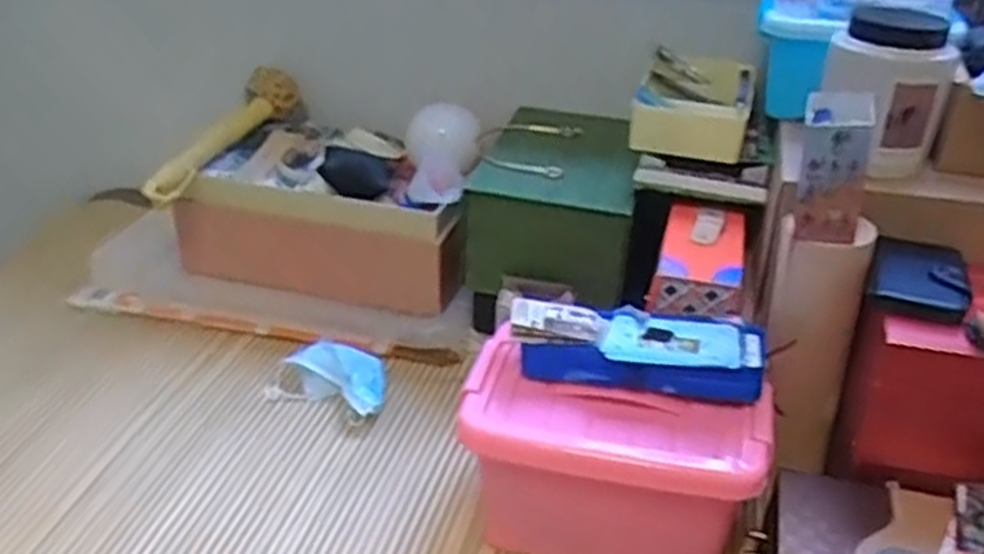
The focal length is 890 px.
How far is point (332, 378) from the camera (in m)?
0.978
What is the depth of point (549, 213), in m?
1.020
